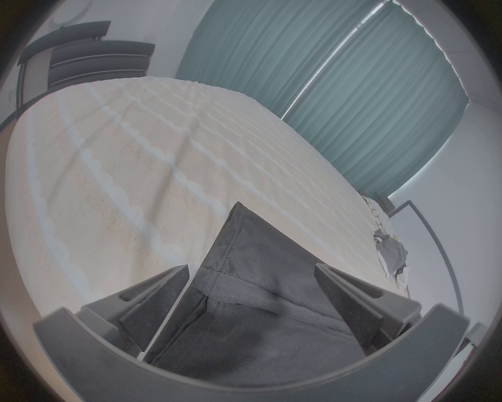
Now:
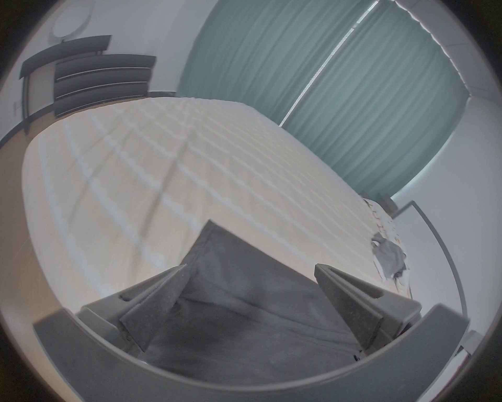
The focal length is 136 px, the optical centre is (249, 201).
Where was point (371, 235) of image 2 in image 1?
[373, 232]
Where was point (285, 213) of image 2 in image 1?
[305, 202]
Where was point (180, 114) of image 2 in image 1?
[186, 94]
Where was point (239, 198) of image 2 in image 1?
[261, 182]
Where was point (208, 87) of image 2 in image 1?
[208, 78]
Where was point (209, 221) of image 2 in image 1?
[238, 204]
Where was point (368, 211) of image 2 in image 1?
[367, 208]
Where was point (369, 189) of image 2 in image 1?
[366, 188]
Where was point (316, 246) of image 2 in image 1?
[335, 237]
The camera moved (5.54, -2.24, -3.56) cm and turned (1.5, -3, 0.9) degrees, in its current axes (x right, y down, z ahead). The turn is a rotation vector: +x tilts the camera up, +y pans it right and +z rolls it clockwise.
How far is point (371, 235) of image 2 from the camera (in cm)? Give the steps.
In image 1: (373, 232)
Lens distortion: too large to triangulate
Estimated depth ≈ 62.8 cm
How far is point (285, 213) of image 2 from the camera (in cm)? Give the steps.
In image 1: (305, 202)
Lens distortion: small
Corrected for the turn = (305, 202) rotated by (-1.5, 3, -0.9) degrees = (314, 205)
Disparity in x = 314 − 285 = 29 px
Pixels from centre = 314 − 249 = 65 px
Depth = (focal length × move right − pixels from centre × move ahead) / disparity = (136 × 5.54 − 65 × (-3.56)) / 29 = (753.44 − (-231.4)) / 29 = 984.84 / 29 = 34.0 cm
